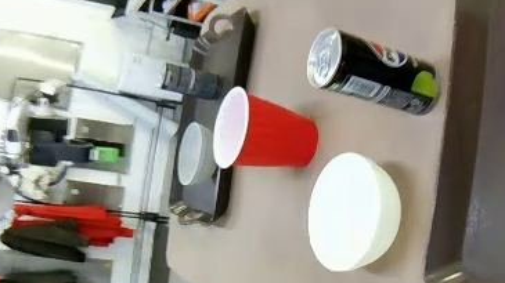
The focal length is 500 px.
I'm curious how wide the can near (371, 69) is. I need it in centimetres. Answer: 4.8 centimetres.
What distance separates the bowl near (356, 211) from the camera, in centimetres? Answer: 45.9 centimetres.
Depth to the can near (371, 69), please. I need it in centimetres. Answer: 40.0 centimetres.
